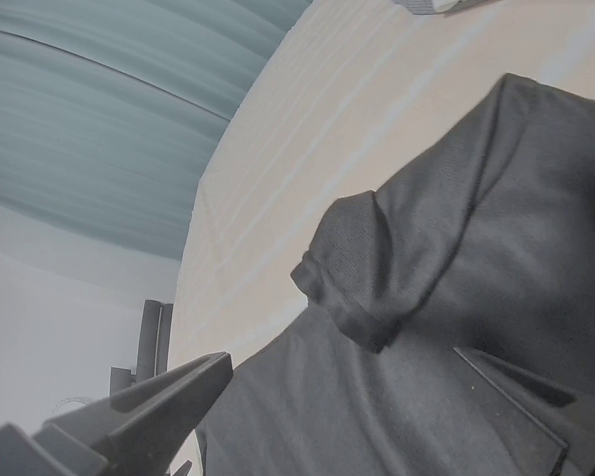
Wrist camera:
### In this picture, how far from the camera is the surface at (438, 351)? A rough figure will do.
9cm

### How far back from the lens is the surface at (228, 26)? A rough figure will do.
93cm

### which is deeper the surface at (344, 36) or the surface at (429, 117)
the surface at (344, 36)

### Give me the depth of the surface at (247, 429). A rough figure will do.
21cm

### how far the surface at (247, 429) from the surface at (344, 36)
A rough figure will do.
53cm

### Could you estimate how far the surface at (254, 269) is from the camera? A rough figure will do.
30cm

